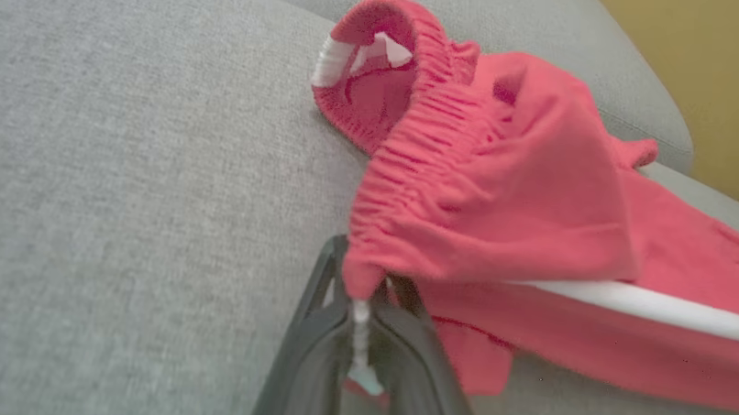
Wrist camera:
**If I'm looking through this camera, how far away is the yellow cushion at 736,5? Use cm. Digits only.**
65.8

**Does the surface at 313,184 lie beyond 30 cm of the camera? Answer yes or no.**
No

**which is nearer, the surface at 112,278 or the surface at 646,20**
surface at 112,278

**Need depth of the surface at 160,342 from the camera. Use cm. Digits only.**
10.1

